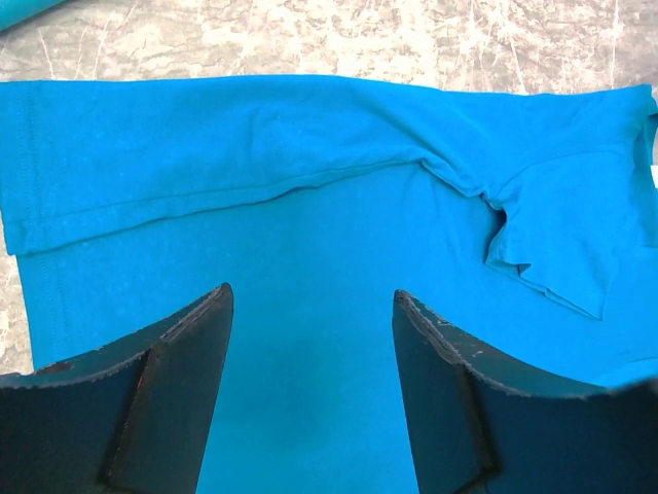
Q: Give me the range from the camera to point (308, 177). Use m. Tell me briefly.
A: 0.307 m.
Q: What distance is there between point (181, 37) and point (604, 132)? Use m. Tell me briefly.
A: It comes to 0.428 m.
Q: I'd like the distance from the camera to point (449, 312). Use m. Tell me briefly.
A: 0.344 m or so.
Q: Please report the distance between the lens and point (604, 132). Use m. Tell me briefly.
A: Around 0.428 m.
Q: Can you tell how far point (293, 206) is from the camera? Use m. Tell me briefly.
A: Point (293, 206) sits about 0.303 m away.
